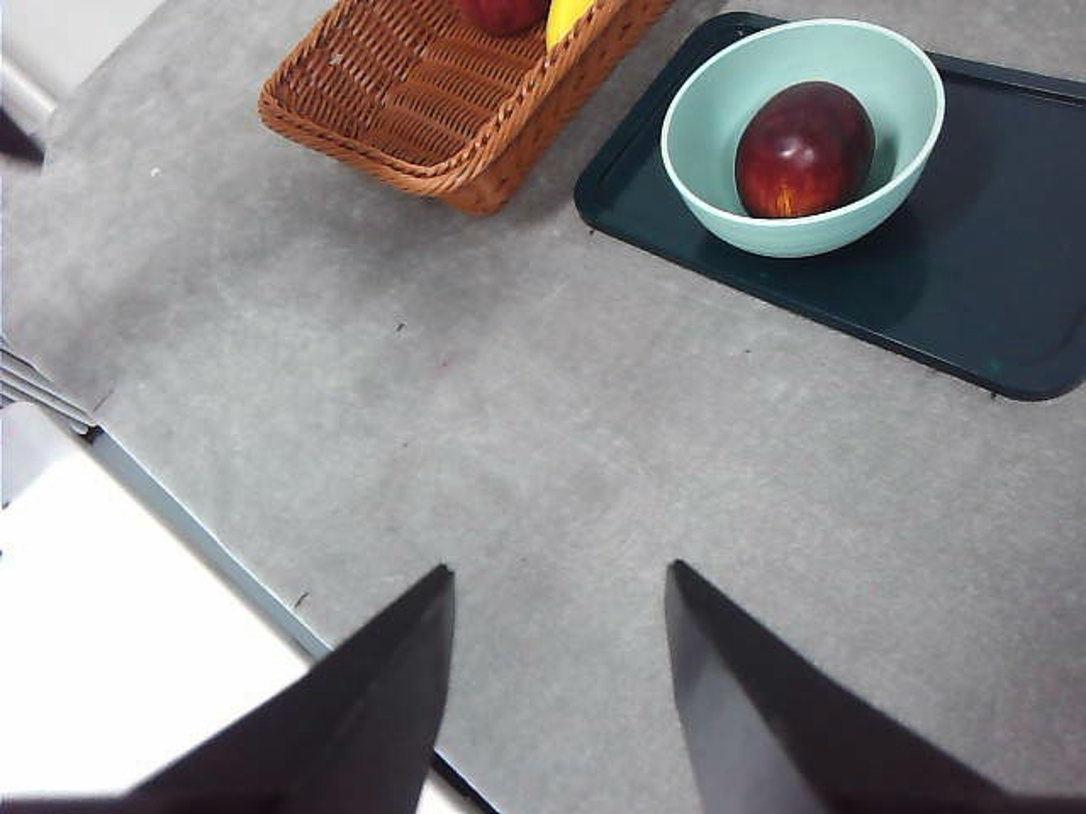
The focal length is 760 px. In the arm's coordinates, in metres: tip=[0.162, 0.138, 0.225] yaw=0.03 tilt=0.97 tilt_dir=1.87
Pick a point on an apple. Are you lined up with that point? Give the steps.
Apple: at (805, 151)
Spot straight below the gripper: (748, 751)
Offset right in the picture ≈ 0.061 m
Offset up in the picture ≈ 0.230 m
Picture right, in the arm's axes = (cos(yaw), sin(yaw)) = (cos(0.03), sin(0.03)) = (1.000, 0.030)
Picture up, in the arm's axes = (-sin(yaw), cos(yaw)) = (-0.030, 1.000)
Move = offset right × picture right + offset up × picture up = 0.061 × (1.000, 0.030) + 0.230 × (-0.030, 1.000) = (0.054, 0.232) m
Target = tip + move = (0.162, 0.138) + (0.054, 0.232) = (0.216, 0.370) m
Distance to move = √(0.054² + 0.232²) = 0.238 m
Lined up (within 0.02 m)? 0.238 ≥ 0.02, so no
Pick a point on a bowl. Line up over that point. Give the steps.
Bowl: at (861, 58)
Spot straight below the gripper: (748, 751)
Offset right in the picture ≈ 0.095 m
Offset up in the picture ≈ 0.283 m
Picture right, in the arm's axes = (cos(yaw), sin(yaw)) = (cos(0.03), sin(0.03)) = (1.000, 0.030)
Picture up, in the arm's axes = (-sin(yaw), cos(yaw)) = (-0.030, 1.000)
Move = offset right × picture right + offset up × picture up = 0.095 × (1.000, 0.030) + 0.283 × (-0.030, 1.000) = (0.087, 0.286) m
Target = tip + move = (0.162, 0.138) + (0.087, 0.286) = (0.249, 0.424) m
Distance to move = √(0.087² + 0.286²) = 0.299 m
Already lined up (within 0.02 m)? 0.299 ≥ 0.02, so no
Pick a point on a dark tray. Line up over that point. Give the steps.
Dark tray: at (968, 284)
Spot straight below the gripper: (748, 751)
Offset right in the picture ≈ 0.119 m
Offset up in the picture ≈ 0.184 m
Picture right, in the arm's axes = (cos(yaw), sin(yaw)) = (cos(0.03), sin(0.03)) = (1.000, 0.030)
Picture up, in the arm's axes = (-sin(yaw), cos(yaw)) = (-0.030, 1.000)
Move = offset right × picture right + offset up × picture up = 0.119 × (1.000, 0.030) + 0.184 × (-0.030, 1.000) = (0.113, 0.188) m
Target = tip + move = (0.162, 0.138) + (0.113, 0.188) = (0.275, 0.326) m
Distance to move = √(0.113² + 0.188²) = 0.219 m
Already lined up (within 0.02 m)? 0.219 ≥ 0.02, so no
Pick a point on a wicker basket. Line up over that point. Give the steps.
Wicker basket: at (447, 109)
Spot straight below the gripper: (748, 751)
Offset right in the picture ≈ -0.143 m
Offset up in the picture ≈ 0.385 m
Picture right, in the arm's axes = (cos(yaw), sin(yaw)) = (cos(0.03), sin(0.03)) = (1.000, 0.030)
Picture up, in the arm's axes = (-sin(yaw), cos(yaw)) = (-0.030, 1.000)
Move = offset right × picture right + offset up × picture up = -0.143 × (1.000, 0.030) + 0.385 × (-0.030, 1.000) = (-0.155, 0.381) m
Target = tip + move = (0.162, 0.138) + (-0.155, 0.381) = (0.007, 0.519) m
Distance to move = √((-0.155)² + 0.381²) = 0.411 m
Already lined up (within 0.02 m)? 0.411 ≥ 0.02, so no
